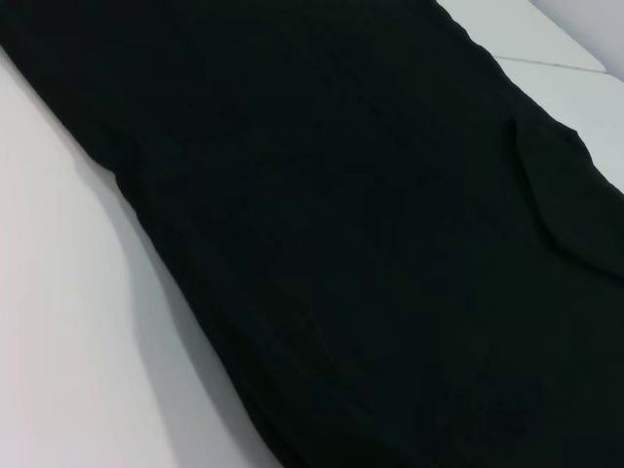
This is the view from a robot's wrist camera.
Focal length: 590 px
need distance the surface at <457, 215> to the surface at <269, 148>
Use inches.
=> 5 in.
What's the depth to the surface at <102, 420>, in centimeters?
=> 21 cm.
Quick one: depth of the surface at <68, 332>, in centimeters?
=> 22 cm.
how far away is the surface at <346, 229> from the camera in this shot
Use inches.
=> 13 in.
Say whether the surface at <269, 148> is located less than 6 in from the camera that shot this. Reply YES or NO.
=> NO.
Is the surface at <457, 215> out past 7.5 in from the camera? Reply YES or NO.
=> YES.
